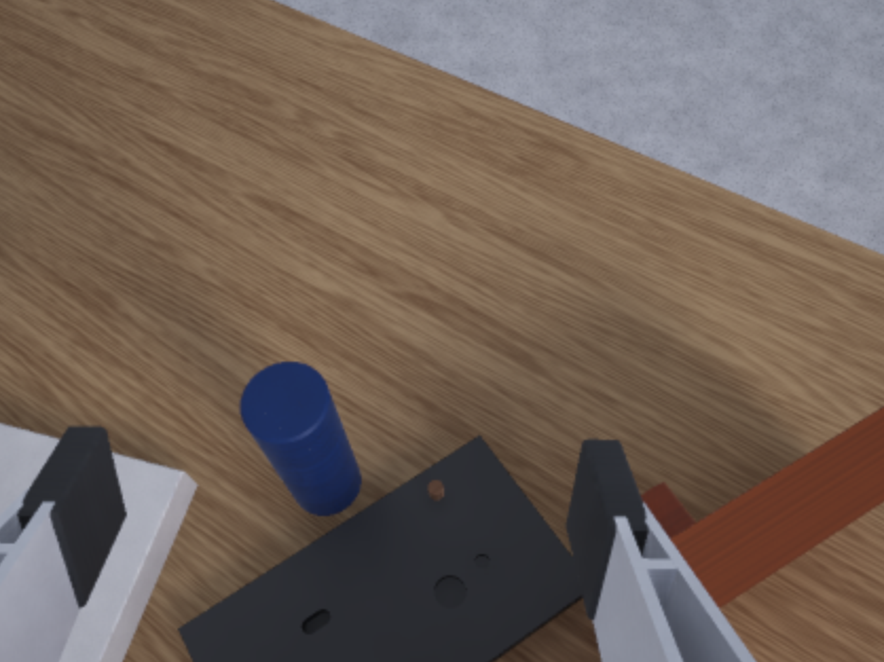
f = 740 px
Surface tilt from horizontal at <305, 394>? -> ~0°
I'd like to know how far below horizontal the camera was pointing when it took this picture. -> ~59°
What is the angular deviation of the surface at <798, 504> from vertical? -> ~90°
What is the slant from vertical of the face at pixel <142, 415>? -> ~90°
